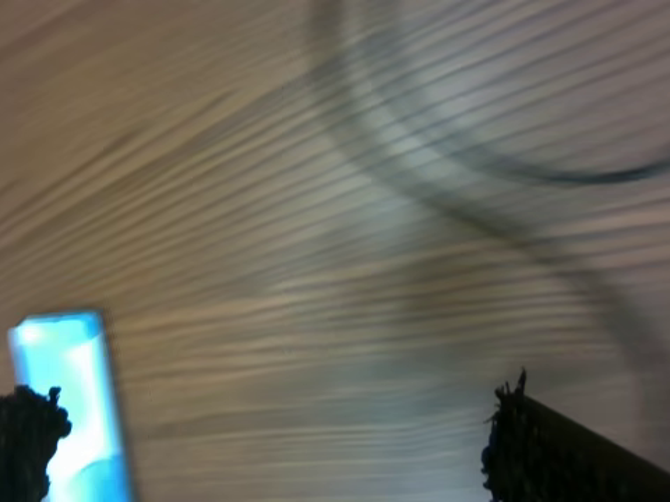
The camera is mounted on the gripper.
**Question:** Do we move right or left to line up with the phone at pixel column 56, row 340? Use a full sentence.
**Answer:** For alignment with the phone at pixel column 56, row 340, the direction of travel is left.

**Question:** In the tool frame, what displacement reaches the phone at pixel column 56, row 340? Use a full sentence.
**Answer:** The fingertips will meet the phone at pixel column 56, row 340 after a gripper-frame move of 15.7 cm to the left, 11.9 cm down and 18.8 cm forward.

